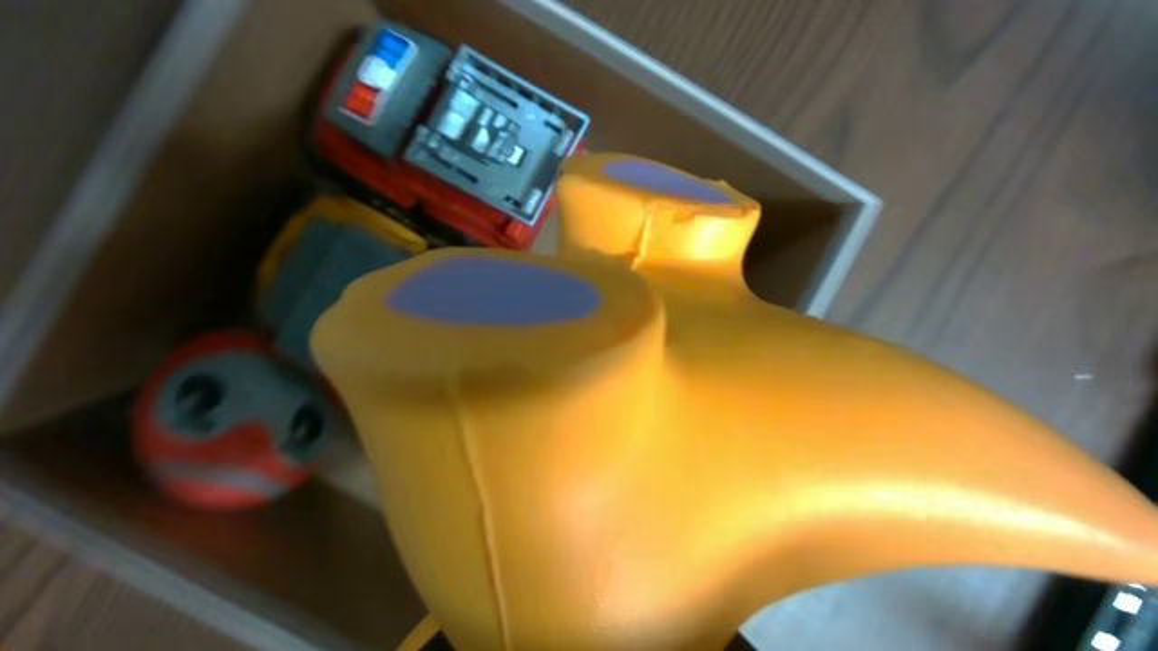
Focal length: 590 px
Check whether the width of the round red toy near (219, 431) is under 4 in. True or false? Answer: True.
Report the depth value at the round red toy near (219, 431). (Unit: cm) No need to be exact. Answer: 17 cm, roughly.
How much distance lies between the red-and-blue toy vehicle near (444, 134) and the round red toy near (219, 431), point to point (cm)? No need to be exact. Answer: About 11 cm, straight-line.
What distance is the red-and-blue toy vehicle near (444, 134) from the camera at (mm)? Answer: Maybe 176 mm.
